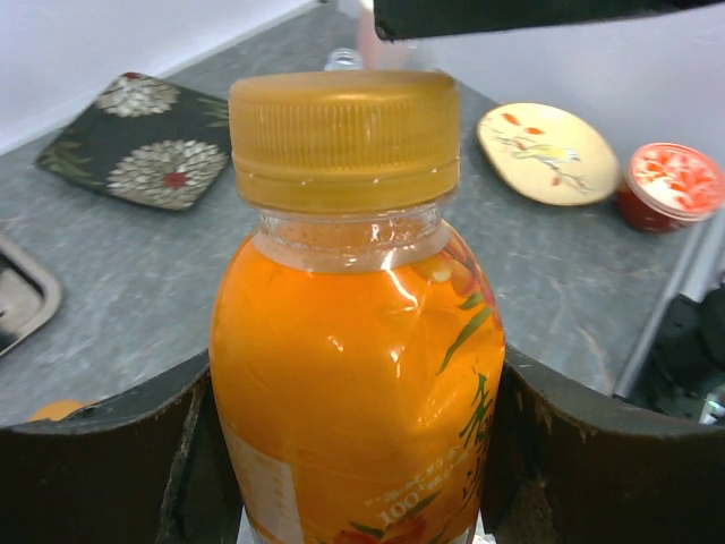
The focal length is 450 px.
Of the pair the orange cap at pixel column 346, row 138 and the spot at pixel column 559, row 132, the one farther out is the spot at pixel column 559, row 132.
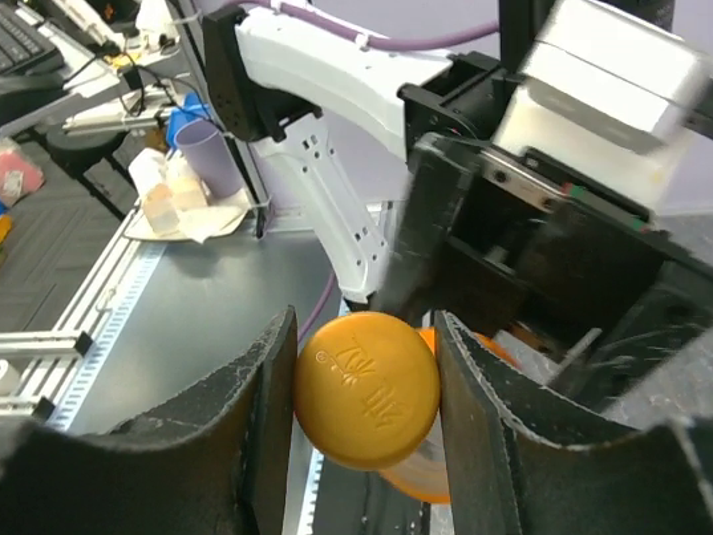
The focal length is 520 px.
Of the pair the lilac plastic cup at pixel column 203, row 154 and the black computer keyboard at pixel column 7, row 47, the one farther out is the lilac plastic cup.
